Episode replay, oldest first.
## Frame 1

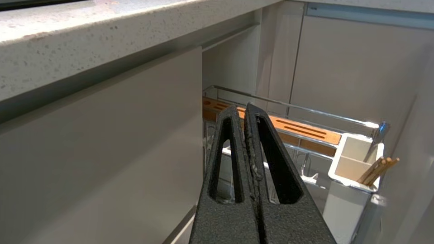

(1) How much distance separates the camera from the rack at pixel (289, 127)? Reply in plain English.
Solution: The photo places the rack at pixel (289, 127) at a depth of 25.4 in.
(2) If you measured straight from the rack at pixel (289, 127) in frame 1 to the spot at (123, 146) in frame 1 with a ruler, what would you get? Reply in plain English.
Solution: The segment joining the rack at pixel (289, 127) in frame 1 and the spot at (123, 146) in frame 1 has a length of 15.6 in.
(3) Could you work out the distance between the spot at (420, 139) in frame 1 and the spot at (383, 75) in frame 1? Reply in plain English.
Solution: distance from the spot at (420, 139) in frame 1 to the spot at (383, 75) in frame 1 is roughly 10.1 in
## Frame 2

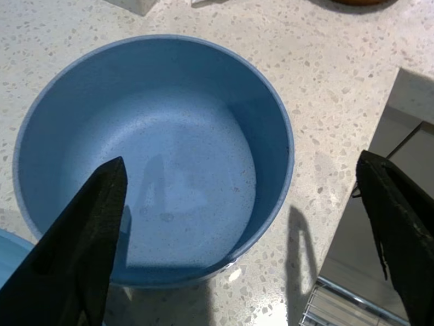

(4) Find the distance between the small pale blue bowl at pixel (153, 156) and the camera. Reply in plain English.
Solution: From where the picture was taken, the small pale blue bowl at pixel (153, 156) is about 8.4 in away.
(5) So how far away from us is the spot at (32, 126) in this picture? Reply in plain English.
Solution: The spot at (32, 126) sits 6.6 in from the camera.
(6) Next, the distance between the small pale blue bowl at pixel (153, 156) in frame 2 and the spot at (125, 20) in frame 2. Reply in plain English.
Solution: The estimated distance from the spot at (125, 20) in frame 2 to the small pale blue bowl at pixel (153, 156) in frame 2 is 4.7 in.
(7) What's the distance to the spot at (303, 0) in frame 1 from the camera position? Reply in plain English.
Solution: The z-distance from the camera to the spot at (303, 0) in frame 1 is 27.1 in.
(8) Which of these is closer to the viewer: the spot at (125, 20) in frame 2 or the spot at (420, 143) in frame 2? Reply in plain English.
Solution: Between the spot at (420, 143) in frame 2 and the spot at (125, 20) in frame 2, the nearer to the camera turns out to be the spot at (125, 20) in frame 2.
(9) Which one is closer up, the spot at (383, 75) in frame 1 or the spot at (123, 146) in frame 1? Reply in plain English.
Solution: Between the spot at (383, 75) in frame 1 and the spot at (123, 146) in frame 1, the one more in the foreground is the spot at (123, 146) in frame 1.
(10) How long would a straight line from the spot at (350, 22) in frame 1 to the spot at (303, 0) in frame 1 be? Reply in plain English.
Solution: The distance from the spot at (350, 22) in frame 1 to the spot at (303, 0) in frame 1 is 4.7 in.
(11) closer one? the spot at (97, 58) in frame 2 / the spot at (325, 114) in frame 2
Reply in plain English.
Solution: Comparing how far the spot at (97, 58) in frame 2 and the spot at (325, 114) in frame 2 are from the camera, the nearer is the spot at (97, 58) in frame 2.
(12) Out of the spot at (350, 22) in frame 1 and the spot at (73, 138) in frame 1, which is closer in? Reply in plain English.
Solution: Out of the spot at (350, 22) in frame 1 and the spot at (73, 138) in frame 1, closest to the camera is the spot at (73, 138) in frame 1.
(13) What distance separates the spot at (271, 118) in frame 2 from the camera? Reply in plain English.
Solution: The estimated depth of the spot at (271, 118) in frame 2 from the camera is 7.3 in.
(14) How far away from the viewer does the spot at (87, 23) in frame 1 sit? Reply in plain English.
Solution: The spot at (87, 23) in frame 1 is at a depth of 9.6 in.
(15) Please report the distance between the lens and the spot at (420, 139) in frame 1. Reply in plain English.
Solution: From where the picture was taken, the spot at (420, 139) in frame 1 is about 19.0 in away.
